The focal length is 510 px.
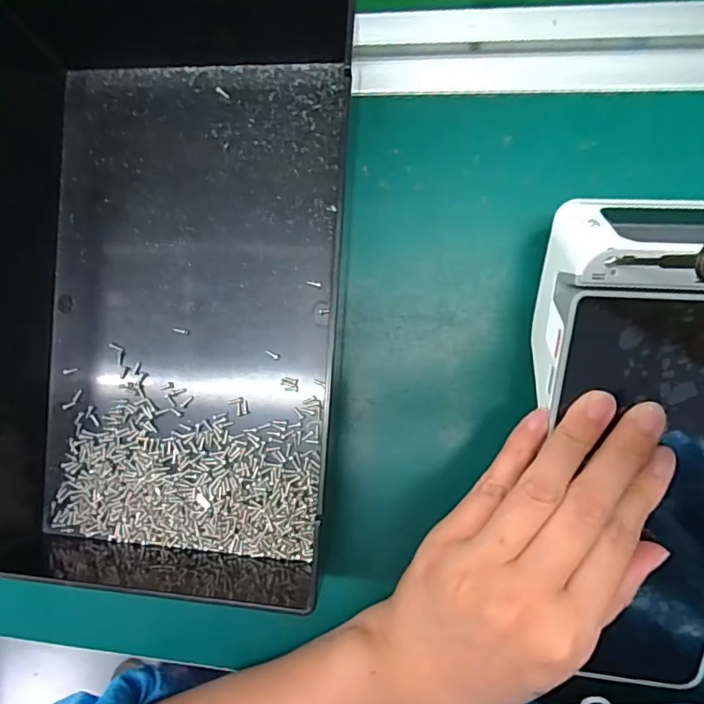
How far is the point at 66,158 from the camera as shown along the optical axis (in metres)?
0.266

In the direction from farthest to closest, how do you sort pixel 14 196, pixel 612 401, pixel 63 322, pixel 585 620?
pixel 63 322, pixel 14 196, pixel 612 401, pixel 585 620

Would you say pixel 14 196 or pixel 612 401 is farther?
pixel 14 196

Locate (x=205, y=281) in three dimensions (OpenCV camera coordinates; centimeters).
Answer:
(-7.5, -3.6, 25.6)

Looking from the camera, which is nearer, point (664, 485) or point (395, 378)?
point (664, 485)

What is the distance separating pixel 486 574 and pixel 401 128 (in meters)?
0.209

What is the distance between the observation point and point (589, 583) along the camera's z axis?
171 millimetres

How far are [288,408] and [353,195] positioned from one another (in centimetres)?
11.0

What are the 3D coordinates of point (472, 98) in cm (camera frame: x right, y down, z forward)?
(5.7, -12.2, 26.5)

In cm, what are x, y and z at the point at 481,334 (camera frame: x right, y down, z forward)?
(6.1, -0.8, 25.3)

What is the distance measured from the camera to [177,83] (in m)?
0.265

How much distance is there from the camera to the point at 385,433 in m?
0.252

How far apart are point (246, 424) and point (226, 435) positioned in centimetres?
1.2

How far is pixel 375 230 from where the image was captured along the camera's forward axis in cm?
26.1

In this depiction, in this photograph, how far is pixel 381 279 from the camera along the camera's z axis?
258mm

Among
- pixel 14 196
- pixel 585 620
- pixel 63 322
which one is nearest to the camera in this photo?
pixel 585 620

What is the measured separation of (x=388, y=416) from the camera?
9.94 inches

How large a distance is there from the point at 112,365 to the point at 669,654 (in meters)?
0.291

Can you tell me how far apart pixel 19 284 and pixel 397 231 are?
18.8 cm

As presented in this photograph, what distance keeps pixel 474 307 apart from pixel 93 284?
196mm

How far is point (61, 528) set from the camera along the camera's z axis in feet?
0.822

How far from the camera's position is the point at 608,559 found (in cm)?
17.5
